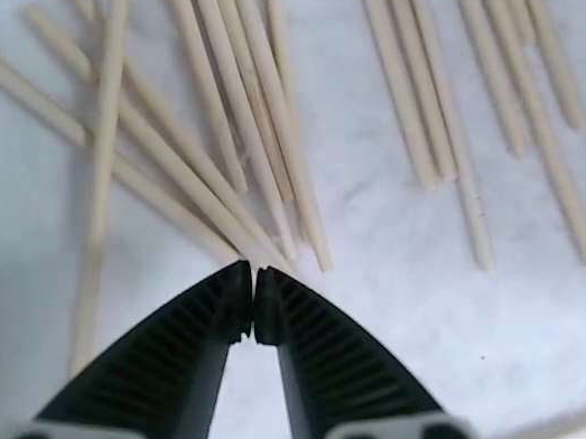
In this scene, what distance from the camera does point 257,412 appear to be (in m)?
0.16

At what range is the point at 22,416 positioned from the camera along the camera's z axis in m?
0.15

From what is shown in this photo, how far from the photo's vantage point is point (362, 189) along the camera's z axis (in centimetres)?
17.0

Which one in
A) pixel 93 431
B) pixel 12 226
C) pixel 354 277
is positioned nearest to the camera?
pixel 93 431

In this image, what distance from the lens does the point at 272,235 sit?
16.4cm

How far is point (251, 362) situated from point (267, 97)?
3.34 inches

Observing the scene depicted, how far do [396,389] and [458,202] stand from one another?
10.4cm

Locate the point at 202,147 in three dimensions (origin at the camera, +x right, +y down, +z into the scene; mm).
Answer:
(-29, -23, 159)

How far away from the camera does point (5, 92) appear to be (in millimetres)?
145

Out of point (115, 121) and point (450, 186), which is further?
point (450, 186)

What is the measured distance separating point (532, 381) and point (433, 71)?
0.12 m

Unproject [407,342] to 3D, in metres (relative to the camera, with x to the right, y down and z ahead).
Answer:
(0.039, 0.042, 0.174)

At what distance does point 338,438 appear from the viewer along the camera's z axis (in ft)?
0.24

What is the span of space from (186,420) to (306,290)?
0.145 feet

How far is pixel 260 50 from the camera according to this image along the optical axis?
0.16 m

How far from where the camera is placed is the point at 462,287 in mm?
178

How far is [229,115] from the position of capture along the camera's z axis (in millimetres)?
162

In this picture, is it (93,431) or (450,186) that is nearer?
(93,431)

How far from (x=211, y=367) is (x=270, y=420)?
7.0 cm

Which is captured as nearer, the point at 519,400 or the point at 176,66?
the point at 176,66

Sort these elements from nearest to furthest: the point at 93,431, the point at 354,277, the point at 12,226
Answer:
the point at 93,431 < the point at 12,226 < the point at 354,277

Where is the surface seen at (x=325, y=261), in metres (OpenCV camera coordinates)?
(0.011, 0.014, 0.166)

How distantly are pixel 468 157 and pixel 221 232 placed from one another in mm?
90
